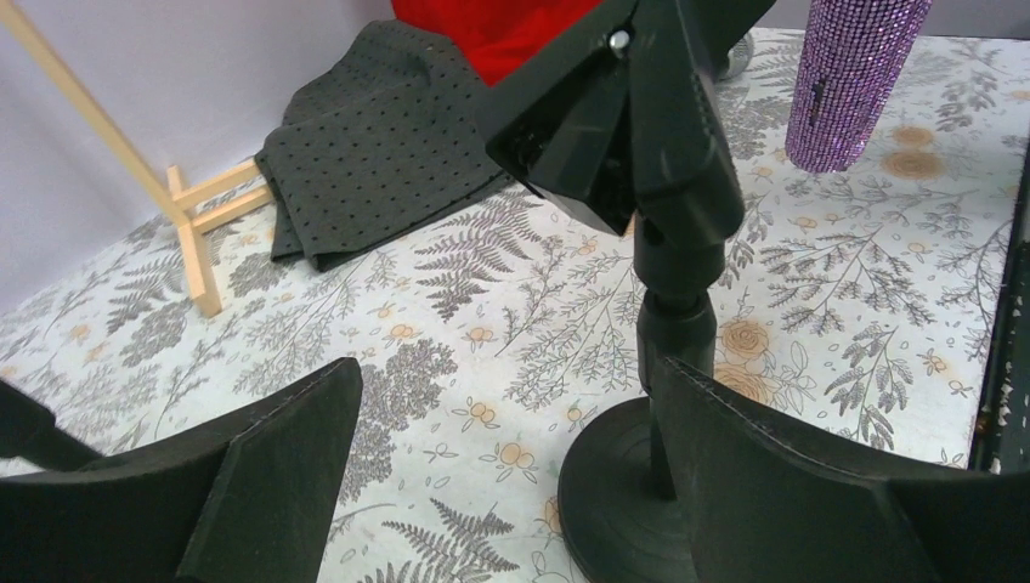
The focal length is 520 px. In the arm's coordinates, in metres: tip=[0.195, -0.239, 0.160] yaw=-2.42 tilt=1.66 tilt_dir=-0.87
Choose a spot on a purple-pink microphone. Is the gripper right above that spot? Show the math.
Purple-pink microphone: pixel (860, 33)
Going straight down, the gripper lands at: (568, 541)
Gap right in the image ≈ 0.136 m
Gap up in the image ≈ 0.109 m
Image right, in the arm's axes = (cos(yaw), sin(yaw)) = (cos(-2.42), sin(-2.42)) = (-0.751, -0.661)
Image up, in the arm's axes = (-sin(yaw), cos(yaw)) = (0.661, -0.751)
Move = gap right * image right + gap up * image up = 0.136 * (-0.751, -0.661) + 0.109 * (0.661, -0.751) = (-0.030, -0.172) m
New position = tip + move = (0.195, -0.239) + (-0.030, -0.172) = (0.165, -0.411) m
Length of the move = sqrt((-0.030)^2 + (-0.172)^2) = 0.175 m
Lined up (within 0.02 m)? 0.175 >= 0.02, so no
